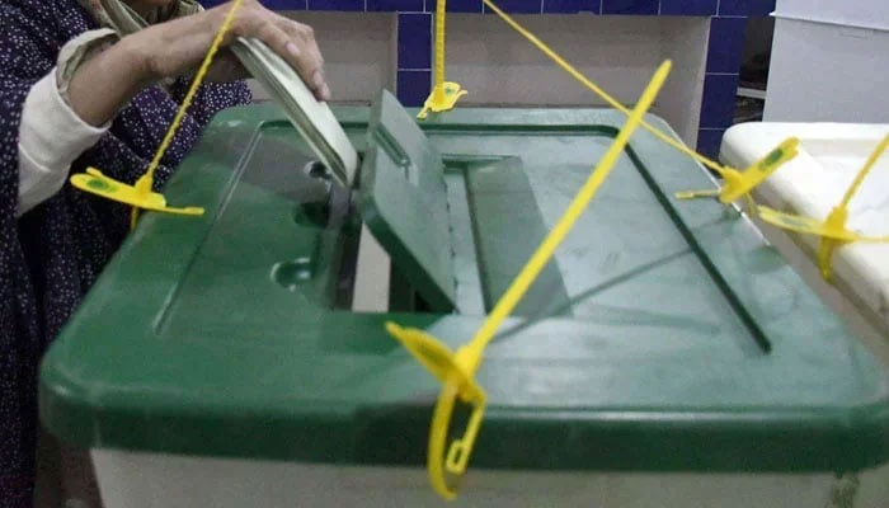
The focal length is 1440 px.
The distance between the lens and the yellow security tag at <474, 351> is 28.3 inches.
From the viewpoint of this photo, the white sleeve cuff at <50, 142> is 39.8 inches away.
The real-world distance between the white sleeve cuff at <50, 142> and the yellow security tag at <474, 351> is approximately 17.0 inches.
